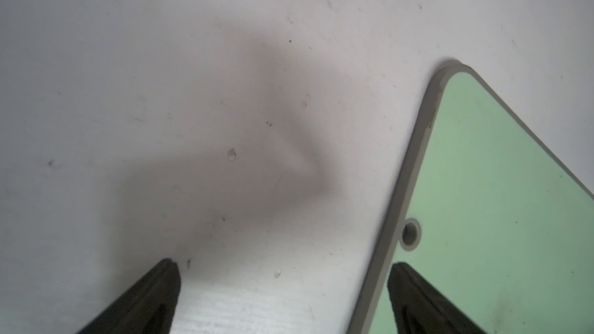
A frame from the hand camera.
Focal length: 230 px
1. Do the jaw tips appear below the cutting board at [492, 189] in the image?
Yes.
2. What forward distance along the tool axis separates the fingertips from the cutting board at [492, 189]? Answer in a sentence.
The cutting board at [492, 189] is 0.072 m ahead.
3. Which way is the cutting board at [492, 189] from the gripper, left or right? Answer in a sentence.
I'd say right.
